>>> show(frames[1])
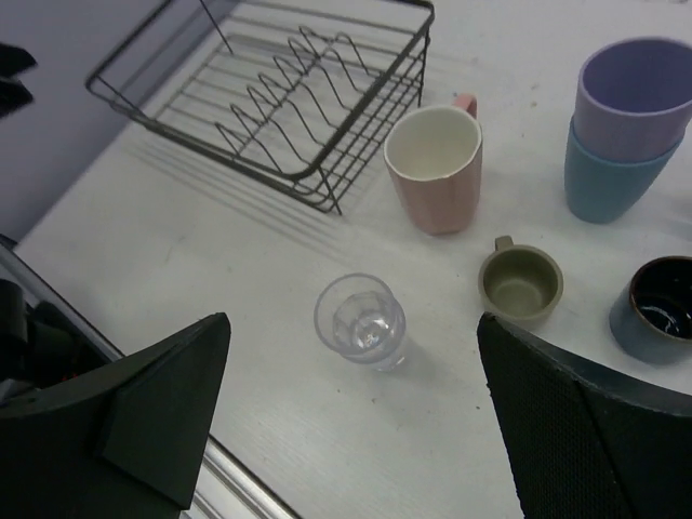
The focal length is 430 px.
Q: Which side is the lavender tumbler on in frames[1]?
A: right
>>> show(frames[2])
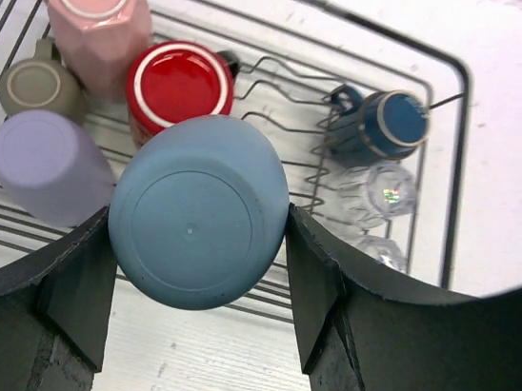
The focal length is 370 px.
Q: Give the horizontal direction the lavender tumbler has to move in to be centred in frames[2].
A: right
